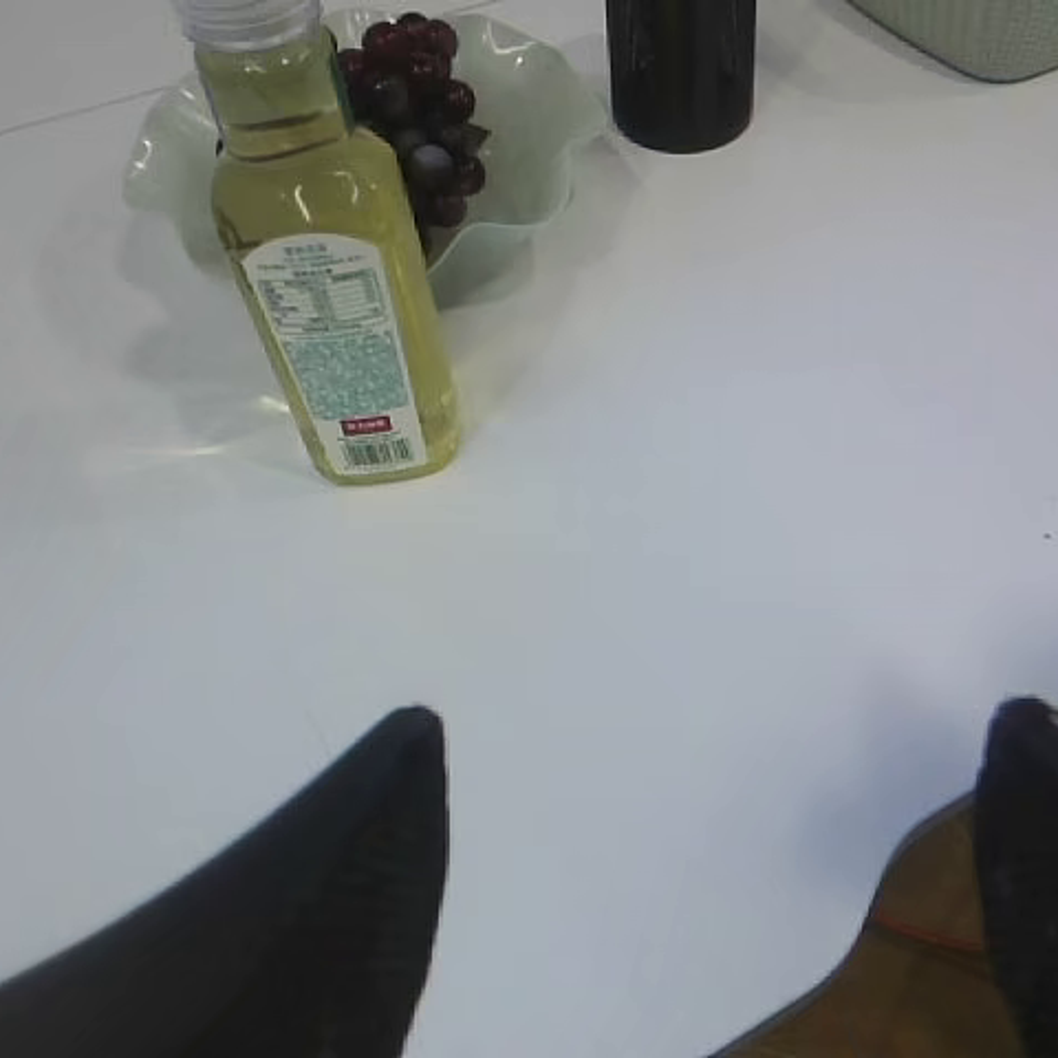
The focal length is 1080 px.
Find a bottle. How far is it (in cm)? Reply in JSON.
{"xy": [316, 225], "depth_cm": 35.2}
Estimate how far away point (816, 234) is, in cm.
55.1
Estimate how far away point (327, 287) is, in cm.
36.9
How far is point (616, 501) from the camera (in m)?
0.444
